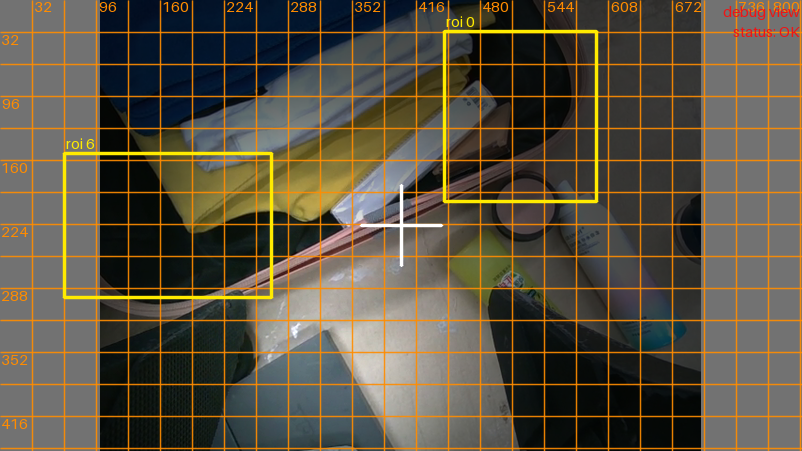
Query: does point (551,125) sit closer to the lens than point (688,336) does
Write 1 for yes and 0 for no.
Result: 1
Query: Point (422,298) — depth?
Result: 14.3 inches.
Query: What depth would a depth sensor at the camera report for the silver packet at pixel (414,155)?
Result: 12.9 inches.
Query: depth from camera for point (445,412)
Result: 13.4 inches.
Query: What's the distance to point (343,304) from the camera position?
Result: 14.1 inches.
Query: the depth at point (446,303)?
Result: 14.3 inches.
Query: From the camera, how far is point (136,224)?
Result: 12.2 inches.
